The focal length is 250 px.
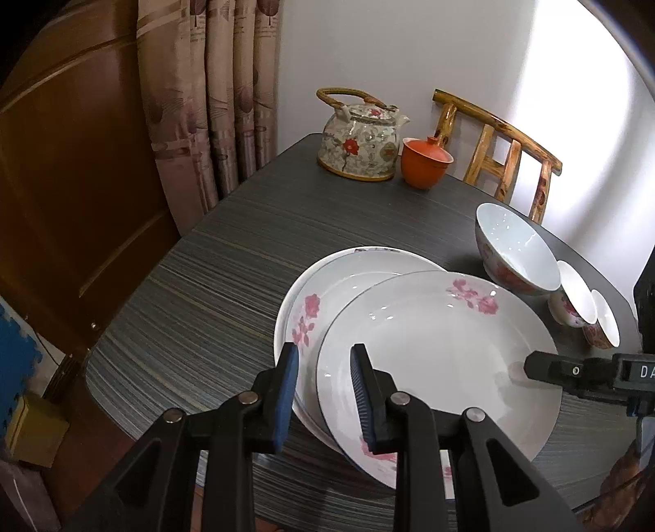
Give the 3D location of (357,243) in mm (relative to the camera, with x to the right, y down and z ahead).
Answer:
(39, -43, 276)

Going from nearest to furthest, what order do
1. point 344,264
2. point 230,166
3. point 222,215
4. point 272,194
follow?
point 344,264
point 222,215
point 272,194
point 230,166

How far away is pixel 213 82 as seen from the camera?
44.4 cm

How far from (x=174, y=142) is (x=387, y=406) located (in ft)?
2.398

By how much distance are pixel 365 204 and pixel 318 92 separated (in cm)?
21.7

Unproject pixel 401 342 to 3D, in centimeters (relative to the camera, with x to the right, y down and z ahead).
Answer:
(6.0, 4.5, 17.9)

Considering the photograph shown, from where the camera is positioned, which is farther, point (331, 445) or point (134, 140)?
point (134, 140)

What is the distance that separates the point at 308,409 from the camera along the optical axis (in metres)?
0.137

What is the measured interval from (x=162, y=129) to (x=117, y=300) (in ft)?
1.919

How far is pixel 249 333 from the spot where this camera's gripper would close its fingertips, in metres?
0.088

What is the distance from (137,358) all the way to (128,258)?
0.705m

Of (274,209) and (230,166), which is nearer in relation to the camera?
(274,209)

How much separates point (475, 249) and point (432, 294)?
0.176 m

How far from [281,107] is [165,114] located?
0.388 meters

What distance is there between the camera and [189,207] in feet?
2.240

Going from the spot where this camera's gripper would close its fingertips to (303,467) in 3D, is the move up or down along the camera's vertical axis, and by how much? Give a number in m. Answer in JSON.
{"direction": "down", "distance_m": 0.092}

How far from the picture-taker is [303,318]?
0.180 meters

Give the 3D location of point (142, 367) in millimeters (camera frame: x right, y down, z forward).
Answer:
(-148, 71, 160)

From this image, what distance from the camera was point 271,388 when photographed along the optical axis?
8.4cm

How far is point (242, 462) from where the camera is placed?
50mm

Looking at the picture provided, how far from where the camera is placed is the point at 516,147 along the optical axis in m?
0.431

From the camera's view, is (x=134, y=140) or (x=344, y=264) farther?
(x=134, y=140)

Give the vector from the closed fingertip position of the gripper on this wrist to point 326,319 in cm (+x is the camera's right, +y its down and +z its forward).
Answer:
(0.3, -0.6, 6.0)

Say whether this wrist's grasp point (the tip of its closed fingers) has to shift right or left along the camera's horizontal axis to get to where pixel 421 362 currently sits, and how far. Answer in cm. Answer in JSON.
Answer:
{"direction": "right", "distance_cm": 7.4}

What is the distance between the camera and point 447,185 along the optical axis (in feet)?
1.364

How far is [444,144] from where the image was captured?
1.612 feet

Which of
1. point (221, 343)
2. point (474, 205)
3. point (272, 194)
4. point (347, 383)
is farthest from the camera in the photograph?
point (474, 205)
